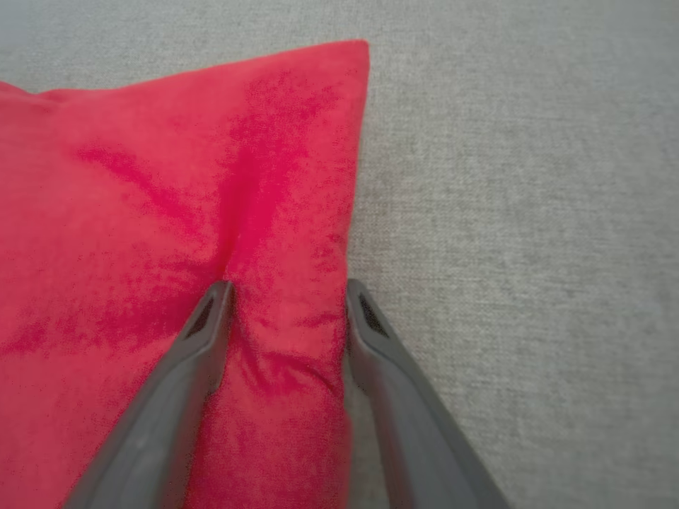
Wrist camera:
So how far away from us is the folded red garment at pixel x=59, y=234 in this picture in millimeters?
99 millimetres.
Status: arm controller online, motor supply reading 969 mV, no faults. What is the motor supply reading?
The motor supply reading is 969 mV.
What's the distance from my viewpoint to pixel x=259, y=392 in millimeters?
88 millimetres.
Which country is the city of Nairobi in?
Nairobi is in Kenya.
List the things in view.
A piece of red fabric, two gripper fingers and a grey surface are in view.
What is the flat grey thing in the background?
It is a plain surface with a fine, fabric-like texture.
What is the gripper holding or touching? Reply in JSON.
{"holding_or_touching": "red cloth"}
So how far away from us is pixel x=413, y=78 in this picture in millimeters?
145 millimetres.
